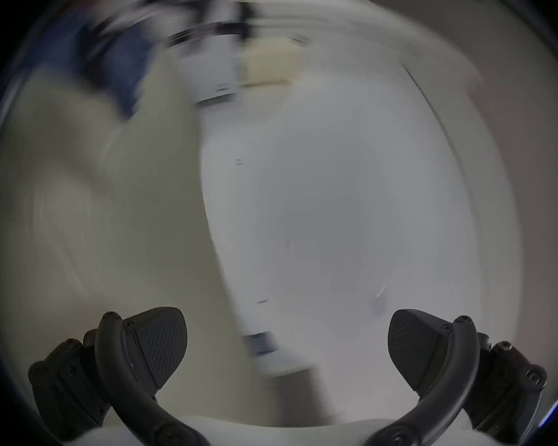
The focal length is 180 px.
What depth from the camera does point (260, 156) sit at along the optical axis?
1.24m

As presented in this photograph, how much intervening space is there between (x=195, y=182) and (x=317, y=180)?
0.80 m

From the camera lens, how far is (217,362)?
506mm

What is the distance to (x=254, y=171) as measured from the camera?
1.23 m

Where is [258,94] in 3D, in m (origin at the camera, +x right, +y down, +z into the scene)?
(-0.187, -1.090, 1.306)

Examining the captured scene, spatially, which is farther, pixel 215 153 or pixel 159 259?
pixel 215 153

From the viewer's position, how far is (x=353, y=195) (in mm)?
1234

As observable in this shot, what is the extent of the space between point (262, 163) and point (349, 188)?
64.6 cm

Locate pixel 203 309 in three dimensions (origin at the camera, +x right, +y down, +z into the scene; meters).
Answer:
(-0.295, 0.334, 0.624)

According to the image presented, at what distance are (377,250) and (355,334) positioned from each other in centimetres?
65.7

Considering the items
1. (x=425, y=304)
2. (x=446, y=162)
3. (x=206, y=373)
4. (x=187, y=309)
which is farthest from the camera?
(x=446, y=162)

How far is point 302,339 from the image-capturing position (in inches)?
44.14

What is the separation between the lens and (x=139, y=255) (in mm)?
382

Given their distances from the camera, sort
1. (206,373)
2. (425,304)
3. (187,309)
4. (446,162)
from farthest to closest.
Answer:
(446,162) → (425,304) → (187,309) → (206,373)

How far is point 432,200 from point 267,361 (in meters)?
1.91

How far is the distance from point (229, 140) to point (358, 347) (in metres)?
1.88

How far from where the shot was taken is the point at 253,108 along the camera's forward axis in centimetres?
128.8

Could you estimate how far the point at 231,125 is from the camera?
1263 millimetres

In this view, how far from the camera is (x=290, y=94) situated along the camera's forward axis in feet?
4.32

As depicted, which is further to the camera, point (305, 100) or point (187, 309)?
point (305, 100)

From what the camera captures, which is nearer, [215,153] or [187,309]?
[187,309]

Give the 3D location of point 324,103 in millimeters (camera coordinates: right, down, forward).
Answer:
(381, -1034, 1320)

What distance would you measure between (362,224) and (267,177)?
753 mm
